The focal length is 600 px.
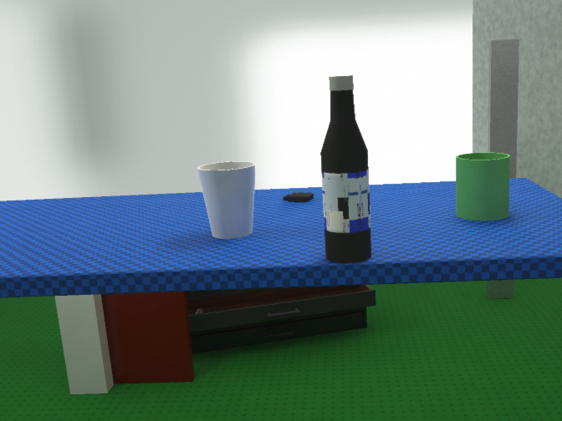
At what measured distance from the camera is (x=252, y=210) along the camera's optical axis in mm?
916

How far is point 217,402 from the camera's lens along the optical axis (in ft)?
6.984

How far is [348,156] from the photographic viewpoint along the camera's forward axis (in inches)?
28.40

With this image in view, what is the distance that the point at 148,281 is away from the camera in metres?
0.782

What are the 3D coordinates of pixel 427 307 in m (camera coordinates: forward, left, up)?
(2.804, -0.695, -0.462)

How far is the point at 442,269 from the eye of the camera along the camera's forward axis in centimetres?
74.1

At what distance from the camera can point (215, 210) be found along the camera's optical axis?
0.897 meters

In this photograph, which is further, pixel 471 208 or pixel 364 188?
pixel 471 208

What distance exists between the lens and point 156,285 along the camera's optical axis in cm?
78.2

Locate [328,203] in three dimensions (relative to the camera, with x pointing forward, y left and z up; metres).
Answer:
(0.747, -0.059, 0.009)

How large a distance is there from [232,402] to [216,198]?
1416 mm

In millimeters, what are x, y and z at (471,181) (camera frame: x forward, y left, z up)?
(904, -292, 44)

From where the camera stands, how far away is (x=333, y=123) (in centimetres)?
73.2

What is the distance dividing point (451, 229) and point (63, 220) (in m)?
0.689

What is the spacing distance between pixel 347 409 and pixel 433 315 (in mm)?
870

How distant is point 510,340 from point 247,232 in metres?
1.863

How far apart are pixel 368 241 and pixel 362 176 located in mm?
86

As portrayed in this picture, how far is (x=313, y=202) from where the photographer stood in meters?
1.119

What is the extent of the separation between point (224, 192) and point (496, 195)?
1.350 ft
